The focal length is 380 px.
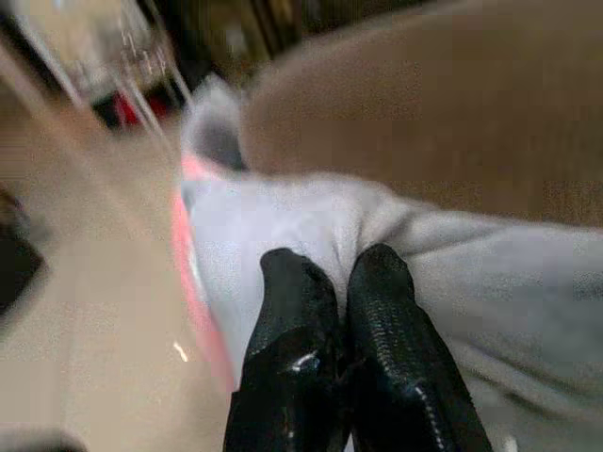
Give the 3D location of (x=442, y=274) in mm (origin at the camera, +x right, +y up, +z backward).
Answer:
(34, -12, -92)

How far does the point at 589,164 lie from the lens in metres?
0.222

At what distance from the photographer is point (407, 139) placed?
297mm

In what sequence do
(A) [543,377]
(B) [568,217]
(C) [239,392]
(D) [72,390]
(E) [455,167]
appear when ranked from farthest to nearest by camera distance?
(D) [72,390], (E) [455,167], (B) [568,217], (A) [543,377], (C) [239,392]

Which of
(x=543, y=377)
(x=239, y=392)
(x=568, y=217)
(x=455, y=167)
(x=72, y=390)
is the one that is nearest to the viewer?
(x=239, y=392)

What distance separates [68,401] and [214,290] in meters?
0.904

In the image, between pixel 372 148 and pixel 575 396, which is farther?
pixel 372 148

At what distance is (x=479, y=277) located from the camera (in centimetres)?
8.9

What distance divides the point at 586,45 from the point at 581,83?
60 mm

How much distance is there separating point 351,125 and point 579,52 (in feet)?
0.598

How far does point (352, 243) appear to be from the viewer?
0.296 feet

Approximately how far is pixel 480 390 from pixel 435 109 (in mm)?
262

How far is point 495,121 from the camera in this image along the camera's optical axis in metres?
0.270

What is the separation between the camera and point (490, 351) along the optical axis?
8.7 cm

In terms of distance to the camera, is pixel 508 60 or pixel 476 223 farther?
pixel 508 60

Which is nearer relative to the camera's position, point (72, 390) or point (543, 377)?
point (543, 377)

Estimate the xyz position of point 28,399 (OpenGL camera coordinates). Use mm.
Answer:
(-604, -389, -841)

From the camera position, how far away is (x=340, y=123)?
1.169 ft

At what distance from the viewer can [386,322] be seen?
6.5 cm

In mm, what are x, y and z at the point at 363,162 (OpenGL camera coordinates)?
(49, 49, -308)

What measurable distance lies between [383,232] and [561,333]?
4.3 centimetres

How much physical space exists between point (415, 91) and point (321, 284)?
305mm

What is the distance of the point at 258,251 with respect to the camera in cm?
10.6
